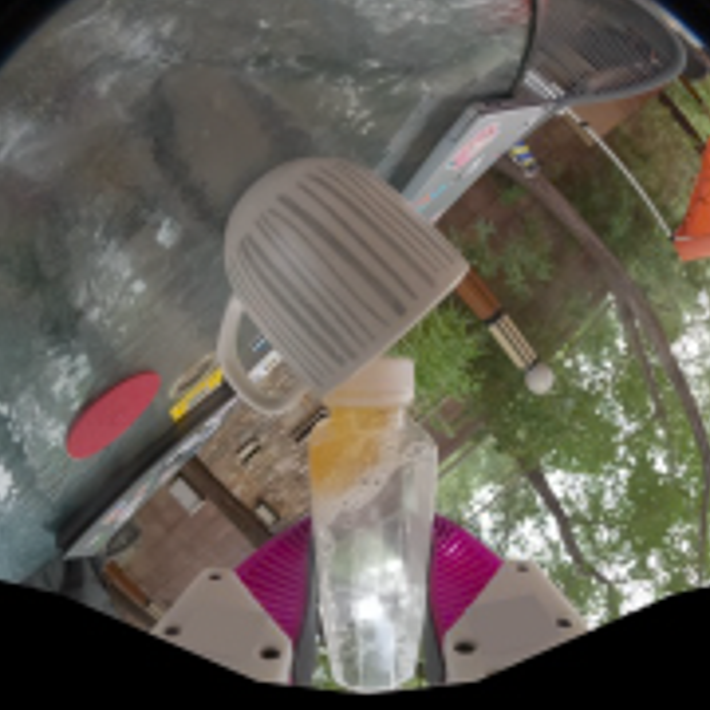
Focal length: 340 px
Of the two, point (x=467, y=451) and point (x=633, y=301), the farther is point (x=467, y=451).
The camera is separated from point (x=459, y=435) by 10.3 feet.
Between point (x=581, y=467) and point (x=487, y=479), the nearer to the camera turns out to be point (x=581, y=467).
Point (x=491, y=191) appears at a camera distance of 9.4 feet.
